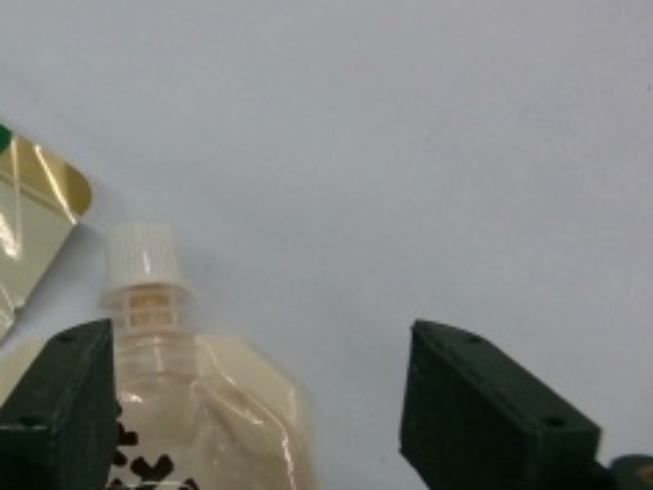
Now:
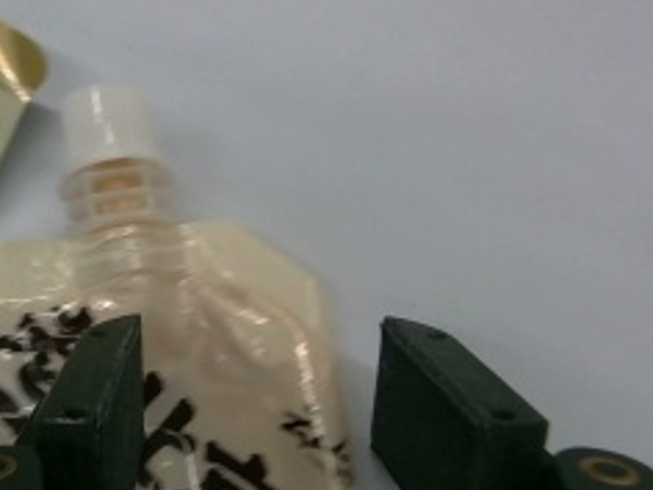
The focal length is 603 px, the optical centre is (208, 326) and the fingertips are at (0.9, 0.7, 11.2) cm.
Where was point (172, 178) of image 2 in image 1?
[192, 299]
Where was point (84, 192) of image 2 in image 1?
[122, 307]
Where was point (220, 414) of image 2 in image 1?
out of view
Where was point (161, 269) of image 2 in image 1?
[178, 372]
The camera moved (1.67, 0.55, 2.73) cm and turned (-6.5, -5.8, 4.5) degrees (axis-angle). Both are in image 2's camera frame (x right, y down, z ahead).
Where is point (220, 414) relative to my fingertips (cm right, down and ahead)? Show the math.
In image 1: out of view, so can't triangulate
Estimated depth ≈ 11.0 cm
Right of the camera = (x − centre x) × depth / focal length = (220 − 208) × 11.0 / 603 = 0.2 cm
Down from the camera = (y − centre y) × depth / focal length = (414 − 326) × 11.0 / 603 = 1.6 cm
From the fingertips = (right, down, depth) − fingertips = (0.2, 1.6, 11.0) − (0.9, 0.7, 11.2) = (-0.7, 0.9, -0.2) cm
Would closing now pinch that exact spot? yes
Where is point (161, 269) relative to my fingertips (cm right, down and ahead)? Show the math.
In image 1: (178, 372)
Lens distortion: small
Corrected for the turn = (178, 372) rotated by (6.5, 5.8, -4.5) degrees = (240, 303)
Shift in x = 240 − 161 = 79 px
Pixels from centre = 240 − 208 = 32 px
Depth = (focal length × move right − pixels from centre × move ahead) / shift = (603 × 1.67 − 32 × 2.73) / 79 = (1007.01 − 87.36) / 79 = 919.65 / 79 = 11.6 cm
Right of the camera = (x − centre x) × depth / focal length = (161 − 208) × 11.6 / 603 = -0.9 cm
Down from the camera = (y − centre y) × depth / focal length = (269 − 326) × 11.6 / 603 = -1.1 cm
From the fingertips = (right, down, depth) − fingertips = (-0.9, -1.1, 11.6) − (0.9, 0.7, 11.2) = (-1.8, -1.8, 0.4) cm
Would closing now pinch that exact spot? maybe
